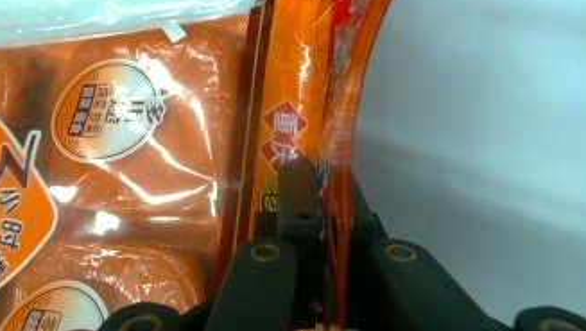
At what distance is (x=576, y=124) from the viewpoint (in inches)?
4.46

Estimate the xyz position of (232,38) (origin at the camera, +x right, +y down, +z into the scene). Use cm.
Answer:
(-1.9, -4.0, 12.1)

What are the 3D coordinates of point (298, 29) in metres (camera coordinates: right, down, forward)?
(0.001, -0.034, 0.098)

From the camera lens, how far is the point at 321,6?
0.10 meters

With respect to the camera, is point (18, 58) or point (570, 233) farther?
point (18, 58)

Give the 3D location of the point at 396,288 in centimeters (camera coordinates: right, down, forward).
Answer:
(1.7, 2.0, 6.4)

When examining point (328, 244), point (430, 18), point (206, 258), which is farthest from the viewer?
point (430, 18)

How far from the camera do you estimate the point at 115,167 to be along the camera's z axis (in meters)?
0.11

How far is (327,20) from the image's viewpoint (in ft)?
0.32

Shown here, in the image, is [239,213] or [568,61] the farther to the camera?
[568,61]

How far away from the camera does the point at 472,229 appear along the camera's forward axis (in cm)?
11.2

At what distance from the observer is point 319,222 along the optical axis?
0.263 ft

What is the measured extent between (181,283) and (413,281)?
6.2 cm

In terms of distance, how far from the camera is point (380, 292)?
0.221 feet

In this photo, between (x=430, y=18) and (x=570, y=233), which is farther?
(x=430, y=18)

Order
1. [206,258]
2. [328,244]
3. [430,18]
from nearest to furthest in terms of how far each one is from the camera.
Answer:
[328,244]
[206,258]
[430,18]

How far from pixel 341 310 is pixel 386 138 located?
0.201ft

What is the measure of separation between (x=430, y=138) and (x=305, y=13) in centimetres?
5.3

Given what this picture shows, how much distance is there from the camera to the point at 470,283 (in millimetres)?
110

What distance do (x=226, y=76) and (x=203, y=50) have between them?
0.037 feet

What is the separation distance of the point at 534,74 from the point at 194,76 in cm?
10.1

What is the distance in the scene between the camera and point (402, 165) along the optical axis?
12.0 centimetres

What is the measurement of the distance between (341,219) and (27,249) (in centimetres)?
9.2
